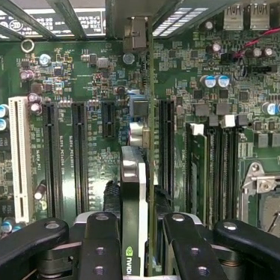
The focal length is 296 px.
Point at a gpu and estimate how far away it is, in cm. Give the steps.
Location: (133, 220)
Edge pixels: (121, 211), (147, 210)
Apparent size = sqrt((147 - 121)**2 + (211 - 210)**2) = 26 px
Actual size ~ 1.2 cm
Depth = focal length * actual size / apparent size = 296 * 1.2 / 26 = 13.7 cm
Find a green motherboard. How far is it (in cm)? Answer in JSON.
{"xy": [98, 81], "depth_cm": 20.8}
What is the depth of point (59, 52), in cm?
20.6
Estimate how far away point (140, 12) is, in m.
0.12
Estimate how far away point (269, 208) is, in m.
0.22
